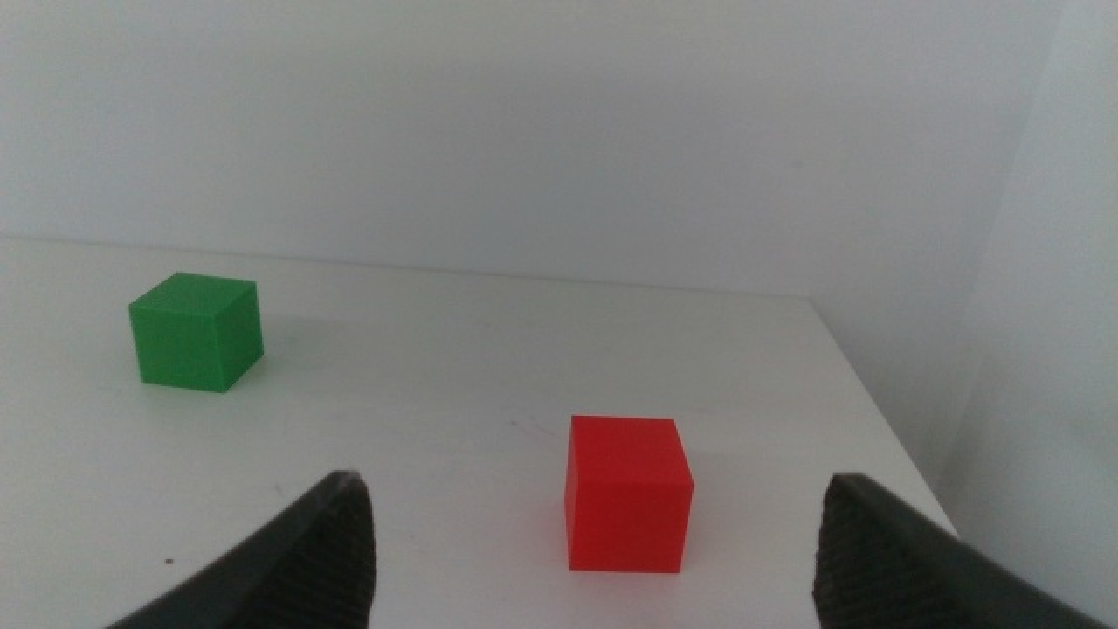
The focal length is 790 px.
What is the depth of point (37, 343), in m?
0.505
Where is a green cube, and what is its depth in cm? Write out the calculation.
Location: (194, 329)
Opposite edges: (195, 275), (195, 388)
Size in the image = 388 - 275 = 113 px
True size ≈ 7.1 cm
Depth = focal length · true size / size in the image = 790 · 7.1 / 113 = 49.6 cm
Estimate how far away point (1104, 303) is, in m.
0.510
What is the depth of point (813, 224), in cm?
65.0
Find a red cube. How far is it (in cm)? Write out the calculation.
Location: (624, 493)
Opposite edges: (629, 418), (629, 572)
Size in the image = 572 - 418 = 154 px
True size ≈ 7.0 cm
Depth = focal length · true size / size in the image = 790 · 7.0 / 154 = 35.9 cm
